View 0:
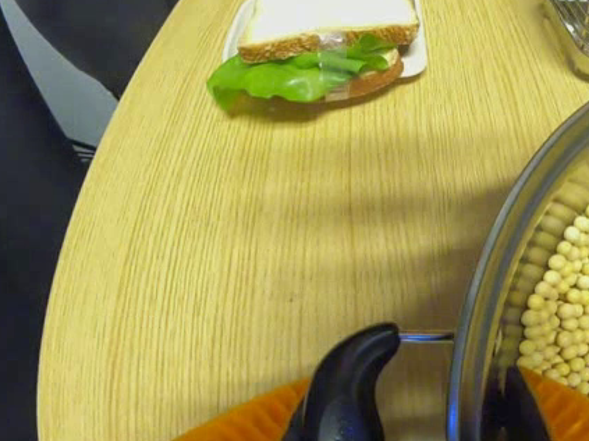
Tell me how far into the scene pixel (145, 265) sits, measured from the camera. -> roughly 24.4 centimeters
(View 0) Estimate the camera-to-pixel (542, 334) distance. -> roughly 14.9 centimeters
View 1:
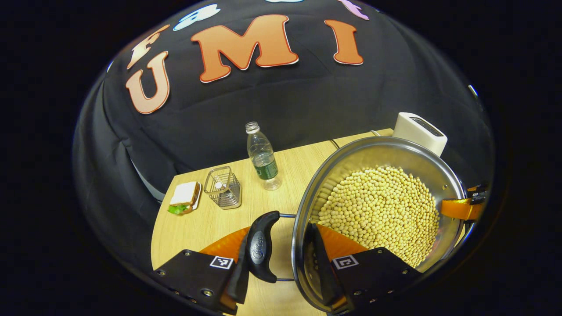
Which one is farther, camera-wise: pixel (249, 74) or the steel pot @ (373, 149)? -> pixel (249, 74)
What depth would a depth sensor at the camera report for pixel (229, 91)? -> roughly 39.8 centimeters
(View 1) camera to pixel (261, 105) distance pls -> roughly 46.5 centimeters
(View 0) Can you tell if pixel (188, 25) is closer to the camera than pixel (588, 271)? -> no
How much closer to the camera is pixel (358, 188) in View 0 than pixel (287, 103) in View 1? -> 24.3 centimeters
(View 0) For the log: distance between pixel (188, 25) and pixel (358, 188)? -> roughly 26.6 centimeters
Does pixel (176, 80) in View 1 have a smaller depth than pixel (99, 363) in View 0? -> no
